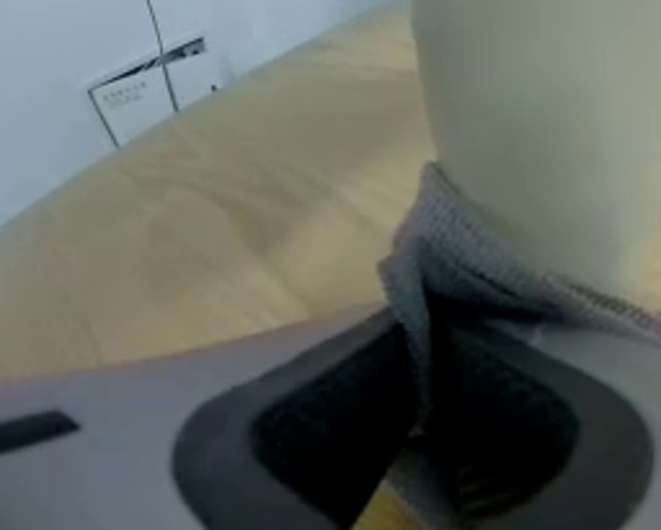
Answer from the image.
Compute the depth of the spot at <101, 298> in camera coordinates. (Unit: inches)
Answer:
It's about 7.4 in away.
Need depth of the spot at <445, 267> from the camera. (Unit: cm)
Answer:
Depth: 9.9 cm.
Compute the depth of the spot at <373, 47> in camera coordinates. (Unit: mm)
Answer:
I'd estimate 300 mm.
